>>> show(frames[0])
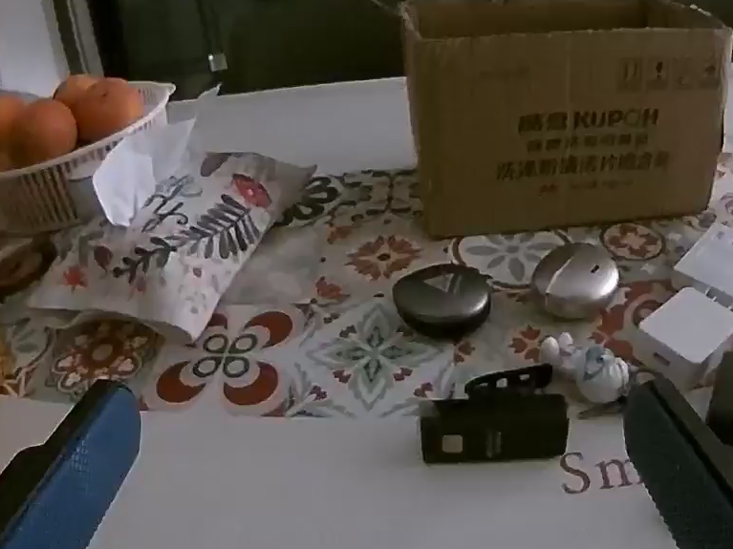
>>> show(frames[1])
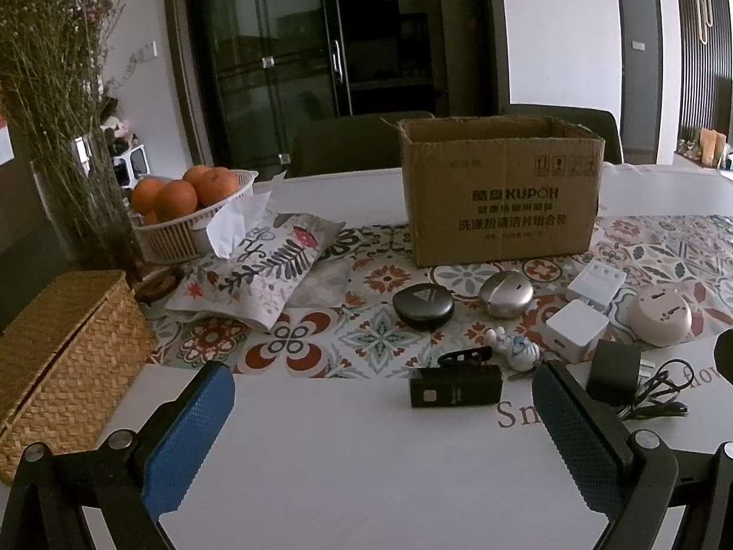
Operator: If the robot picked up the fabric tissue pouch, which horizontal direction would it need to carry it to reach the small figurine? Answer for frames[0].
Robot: right
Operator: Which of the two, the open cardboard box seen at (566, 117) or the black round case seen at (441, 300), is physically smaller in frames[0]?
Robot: black round case
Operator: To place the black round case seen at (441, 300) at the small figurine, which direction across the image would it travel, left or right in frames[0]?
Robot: right
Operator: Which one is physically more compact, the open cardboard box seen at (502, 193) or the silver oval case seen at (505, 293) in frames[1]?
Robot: silver oval case
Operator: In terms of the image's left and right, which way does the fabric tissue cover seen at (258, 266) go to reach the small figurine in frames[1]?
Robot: right
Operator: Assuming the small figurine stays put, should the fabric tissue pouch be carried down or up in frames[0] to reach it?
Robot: down
